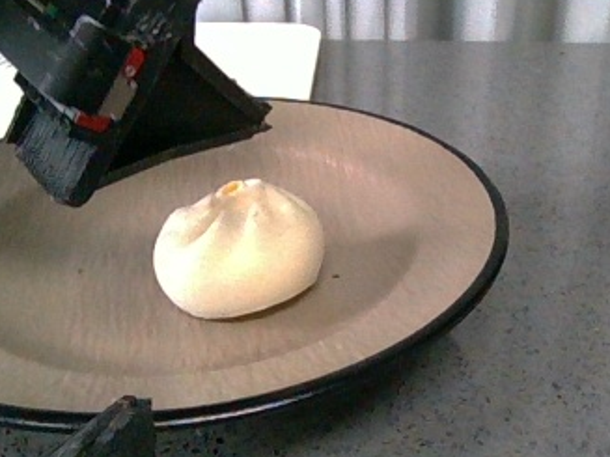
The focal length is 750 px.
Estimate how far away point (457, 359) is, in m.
0.270
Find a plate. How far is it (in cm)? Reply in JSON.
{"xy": [2, 304], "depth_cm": 24.8}
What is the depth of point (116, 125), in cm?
21.3
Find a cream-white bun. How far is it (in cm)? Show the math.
Position in the image: (239, 252)
Edges: (163, 288), (313, 213)
Size in pixels = √((313 − 163)² + (288 − 213)²) = 168 px
True size ≈ 5.6 cm
Depth = focal length × true size / size in pixels = 750 × 5.6 / 168 = 25.0 cm
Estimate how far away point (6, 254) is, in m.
0.271
